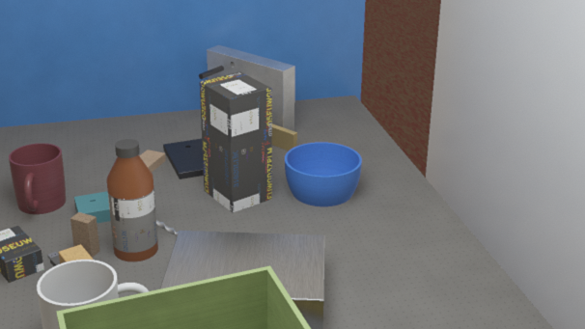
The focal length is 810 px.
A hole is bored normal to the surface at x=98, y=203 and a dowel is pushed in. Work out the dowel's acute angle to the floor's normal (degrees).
1

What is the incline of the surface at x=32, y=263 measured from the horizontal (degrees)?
90

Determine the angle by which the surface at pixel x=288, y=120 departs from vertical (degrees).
0

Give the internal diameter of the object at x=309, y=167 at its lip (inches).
4

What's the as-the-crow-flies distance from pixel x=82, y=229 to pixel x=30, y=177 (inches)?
5

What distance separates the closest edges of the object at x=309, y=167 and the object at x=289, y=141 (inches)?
3

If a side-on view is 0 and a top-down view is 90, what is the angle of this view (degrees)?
27

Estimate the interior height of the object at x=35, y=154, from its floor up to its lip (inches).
3

